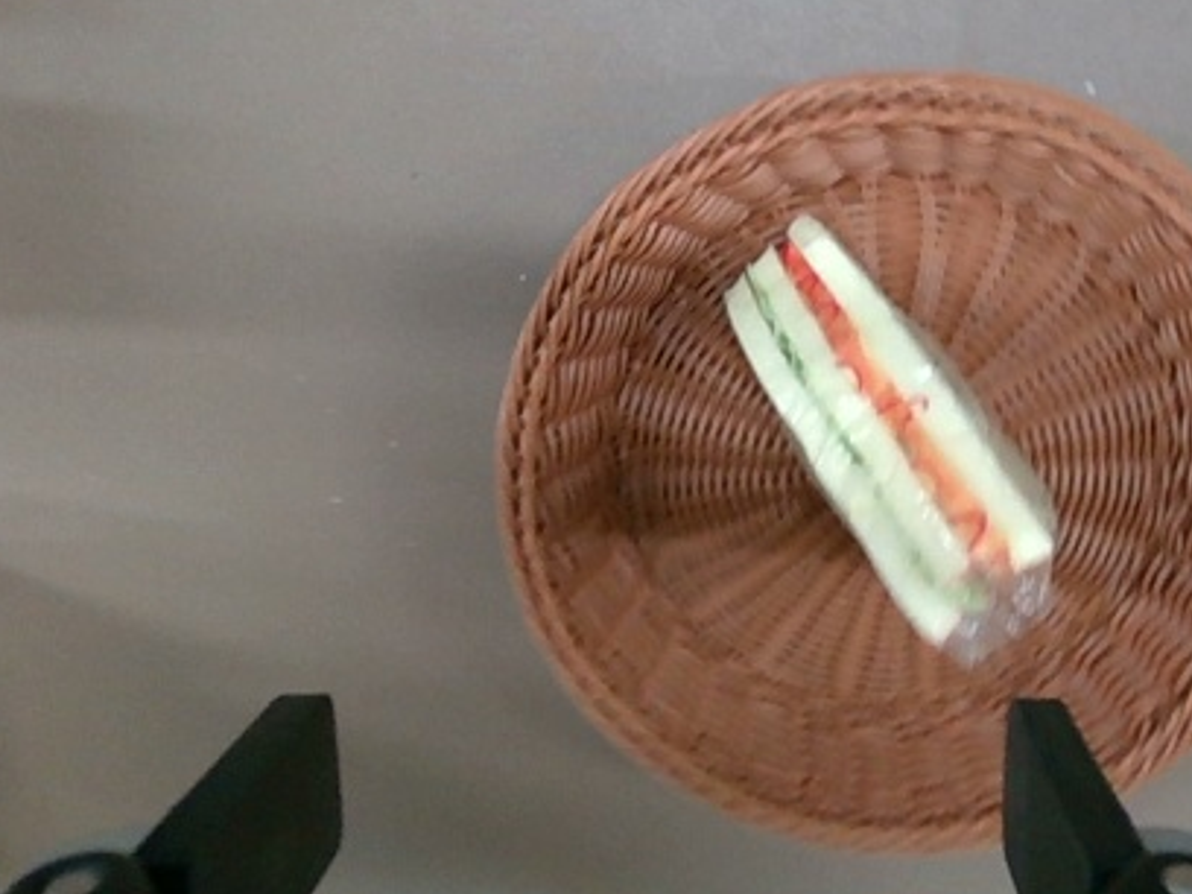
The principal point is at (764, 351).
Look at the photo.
Q1. What are the camera-frame x, y, z coordinates of the sandwich, in millimeters? The axes are x forward, y right, z up.
A1. (352, 36, -27)

